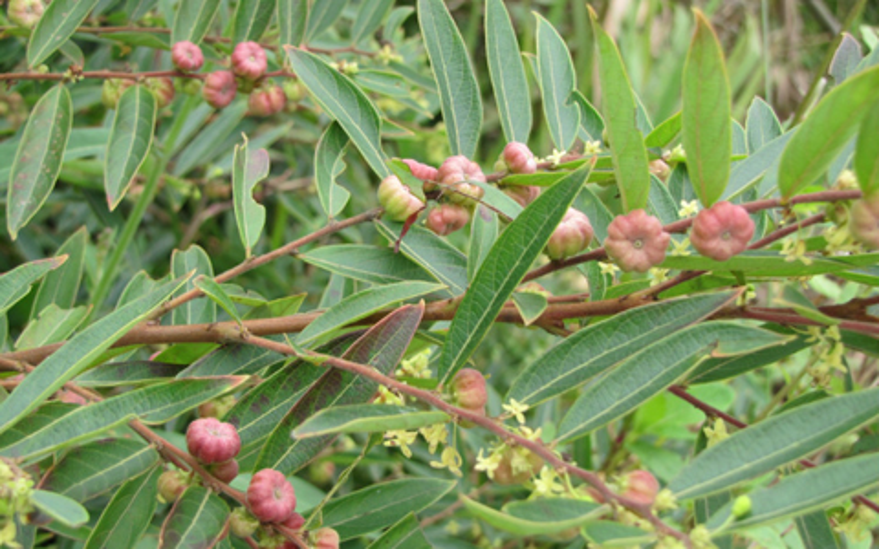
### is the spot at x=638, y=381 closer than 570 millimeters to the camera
Yes.

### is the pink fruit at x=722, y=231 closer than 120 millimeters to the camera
No.

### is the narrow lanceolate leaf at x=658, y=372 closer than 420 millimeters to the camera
Yes.

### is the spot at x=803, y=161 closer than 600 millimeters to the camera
Yes.

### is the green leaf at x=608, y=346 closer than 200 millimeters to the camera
No.

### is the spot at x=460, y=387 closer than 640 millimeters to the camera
Yes.

